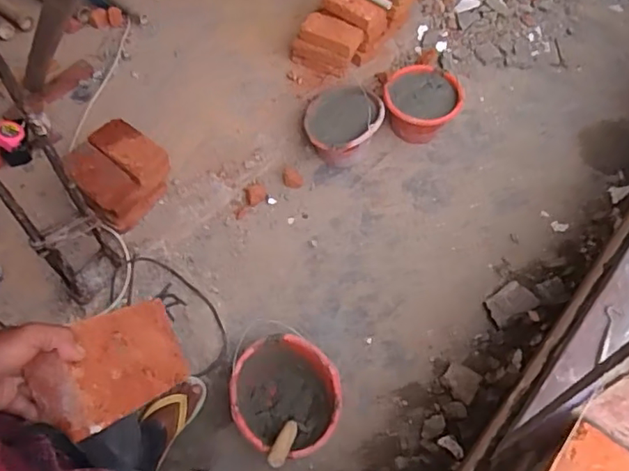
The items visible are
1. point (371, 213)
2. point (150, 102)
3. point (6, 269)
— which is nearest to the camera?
point (6, 269)

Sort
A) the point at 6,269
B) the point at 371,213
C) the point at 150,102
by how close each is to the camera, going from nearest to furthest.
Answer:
1. the point at 6,269
2. the point at 371,213
3. the point at 150,102

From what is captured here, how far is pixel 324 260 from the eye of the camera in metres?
1.62

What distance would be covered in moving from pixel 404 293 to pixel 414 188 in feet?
1.24

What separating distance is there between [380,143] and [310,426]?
0.95 metres

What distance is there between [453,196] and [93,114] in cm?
125.4

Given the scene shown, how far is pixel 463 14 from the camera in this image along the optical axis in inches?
83.41

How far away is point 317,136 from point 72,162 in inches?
27.37

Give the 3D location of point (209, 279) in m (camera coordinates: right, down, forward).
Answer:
(-0.303, 0.120, 1.575)

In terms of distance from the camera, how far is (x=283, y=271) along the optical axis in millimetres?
1594

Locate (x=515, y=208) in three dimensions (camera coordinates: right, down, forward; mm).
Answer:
(623, -90, 1727)

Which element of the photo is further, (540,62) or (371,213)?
(540,62)

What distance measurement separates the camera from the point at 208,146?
1.73 m

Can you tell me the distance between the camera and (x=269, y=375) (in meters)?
1.34

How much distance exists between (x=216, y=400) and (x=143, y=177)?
0.60m

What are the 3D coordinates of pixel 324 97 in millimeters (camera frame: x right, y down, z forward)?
(33, -465, 1788)

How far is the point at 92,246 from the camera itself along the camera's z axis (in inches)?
62.64

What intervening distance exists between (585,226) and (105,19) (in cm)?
194.3

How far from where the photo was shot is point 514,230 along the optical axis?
169.3 centimetres

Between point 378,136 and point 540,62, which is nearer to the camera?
point 378,136

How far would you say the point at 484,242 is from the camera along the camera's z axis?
165.5 cm

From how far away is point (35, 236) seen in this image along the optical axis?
123.0 centimetres

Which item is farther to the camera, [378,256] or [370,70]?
[370,70]
